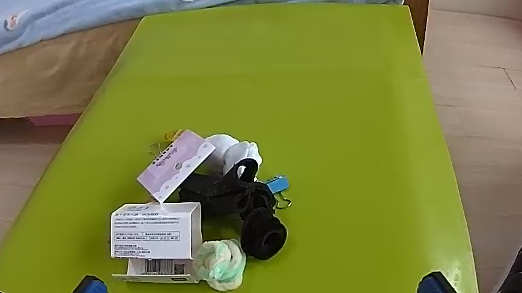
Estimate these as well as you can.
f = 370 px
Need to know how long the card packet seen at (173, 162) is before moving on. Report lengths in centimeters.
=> About 6.3 centimeters, I think.
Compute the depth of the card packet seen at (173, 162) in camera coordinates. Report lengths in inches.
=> 11.9 inches or so.
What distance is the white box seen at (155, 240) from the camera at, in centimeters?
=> It's about 25.8 centimeters away.
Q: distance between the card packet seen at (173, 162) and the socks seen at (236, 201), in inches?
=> The distance is about 2.7 inches.
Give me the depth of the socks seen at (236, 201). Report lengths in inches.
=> I'd say 10.7 inches.
